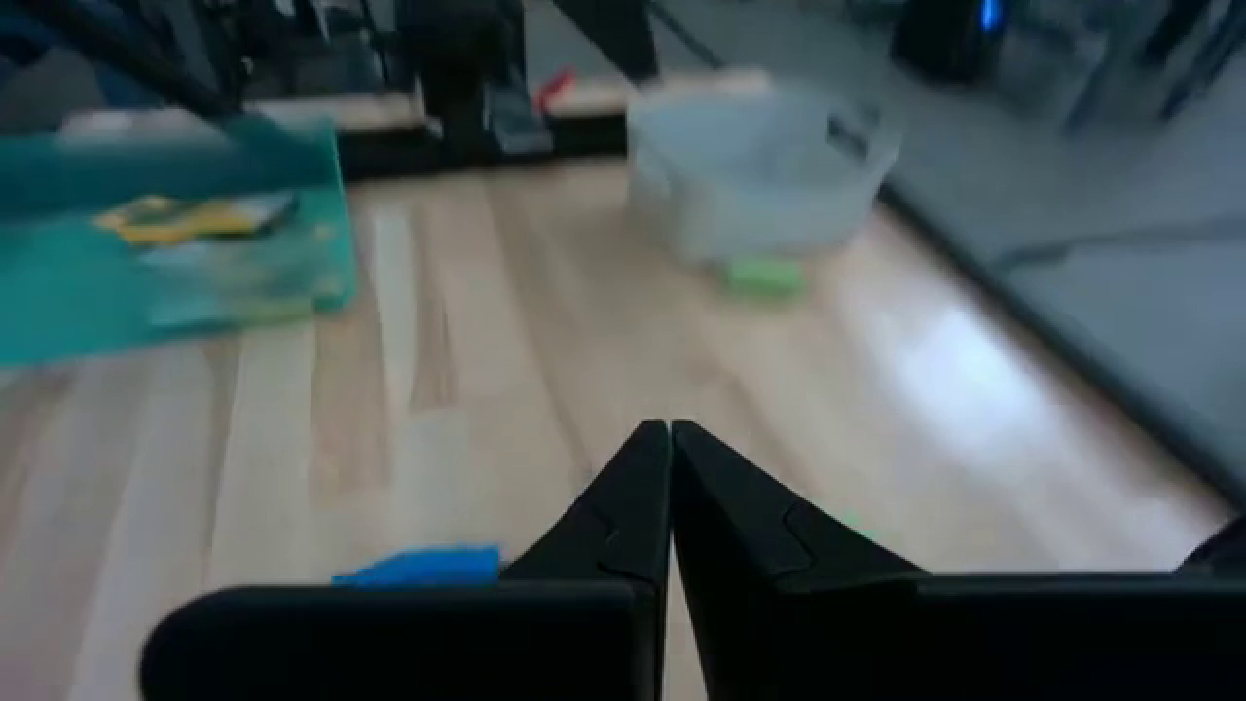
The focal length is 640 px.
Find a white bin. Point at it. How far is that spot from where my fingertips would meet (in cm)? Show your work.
Where the fingertips would meet: at (680, 452), depth ≈ 10.9 cm
White bin: at (764, 164), depth ≈ 60.9 cm
Ahead = object depth - fingertip depth = 60.9 - 10.9 = 50.0 cm
Right of the fingertips ≈ 12.9 cm
Down from the fingertips ≈ -19.2 cm
Straight-line distance = sqrt(ahead^2 + right^2 + down^2) = sqrt(50.0^2 + 12.9^2 + (-19.2)^2) = 55.1 cm
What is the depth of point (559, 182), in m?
0.59
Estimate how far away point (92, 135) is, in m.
0.48
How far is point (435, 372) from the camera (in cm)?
40.3
